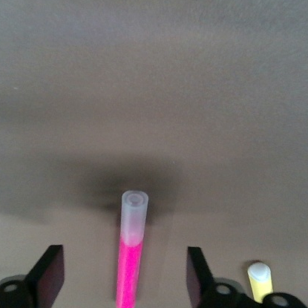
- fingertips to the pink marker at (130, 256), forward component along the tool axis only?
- Approximately 3.0 cm.
